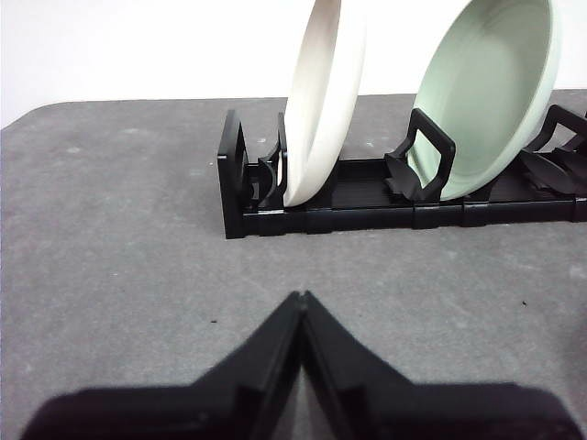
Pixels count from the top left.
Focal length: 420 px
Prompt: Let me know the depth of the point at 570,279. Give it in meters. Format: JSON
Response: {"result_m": 0.318}

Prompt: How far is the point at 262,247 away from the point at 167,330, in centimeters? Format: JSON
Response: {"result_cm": 10.7}

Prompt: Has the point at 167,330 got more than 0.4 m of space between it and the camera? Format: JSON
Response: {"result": false}

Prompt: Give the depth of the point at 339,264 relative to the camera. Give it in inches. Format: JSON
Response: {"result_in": 13.2}

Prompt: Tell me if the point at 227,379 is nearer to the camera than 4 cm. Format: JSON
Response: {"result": false}

